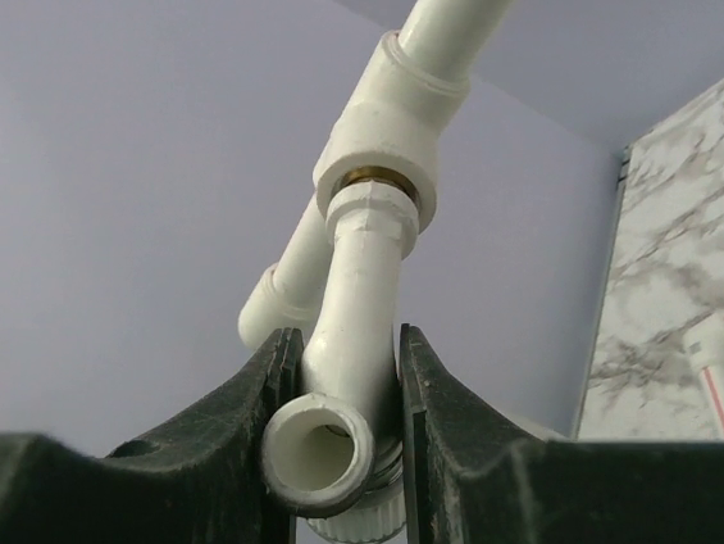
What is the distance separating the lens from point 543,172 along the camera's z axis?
2.578 ft

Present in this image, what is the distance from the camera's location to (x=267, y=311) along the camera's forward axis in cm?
25.7

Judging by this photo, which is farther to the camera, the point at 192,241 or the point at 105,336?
the point at 192,241

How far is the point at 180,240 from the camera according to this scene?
1.961 feet

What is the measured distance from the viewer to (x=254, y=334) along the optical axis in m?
0.269

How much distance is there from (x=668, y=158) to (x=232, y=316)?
562 millimetres

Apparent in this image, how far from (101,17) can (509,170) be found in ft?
1.792

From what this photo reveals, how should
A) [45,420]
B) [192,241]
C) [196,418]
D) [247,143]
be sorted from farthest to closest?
1. [247,143]
2. [192,241]
3. [45,420]
4. [196,418]

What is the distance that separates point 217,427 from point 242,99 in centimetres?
64.5

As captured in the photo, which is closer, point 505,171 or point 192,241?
point 192,241

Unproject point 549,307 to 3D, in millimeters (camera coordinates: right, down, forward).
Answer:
(243, 46, 718)

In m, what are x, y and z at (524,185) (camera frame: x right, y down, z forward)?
(0.226, -0.120, 0.768)

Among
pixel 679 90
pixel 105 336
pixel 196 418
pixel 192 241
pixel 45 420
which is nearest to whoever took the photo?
pixel 196 418

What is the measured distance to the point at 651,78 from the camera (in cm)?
70.4

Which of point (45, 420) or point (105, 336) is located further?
point (105, 336)

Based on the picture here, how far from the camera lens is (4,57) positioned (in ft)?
1.978

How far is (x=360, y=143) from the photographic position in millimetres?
162

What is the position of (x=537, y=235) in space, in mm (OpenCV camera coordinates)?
(238, -49, 748)

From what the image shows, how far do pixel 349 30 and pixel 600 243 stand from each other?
1.501ft

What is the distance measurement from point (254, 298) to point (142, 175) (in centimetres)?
40.7

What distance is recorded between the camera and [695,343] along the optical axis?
477 mm

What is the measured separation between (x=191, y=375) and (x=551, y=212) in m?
0.516

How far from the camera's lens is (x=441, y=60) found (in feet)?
0.532
